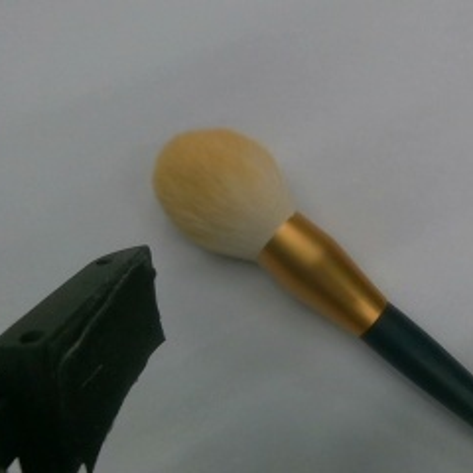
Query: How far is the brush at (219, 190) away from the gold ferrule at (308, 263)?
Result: 3.9 centimeters
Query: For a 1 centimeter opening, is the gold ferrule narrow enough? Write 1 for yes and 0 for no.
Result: 0
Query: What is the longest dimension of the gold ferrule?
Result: 4.5 centimeters
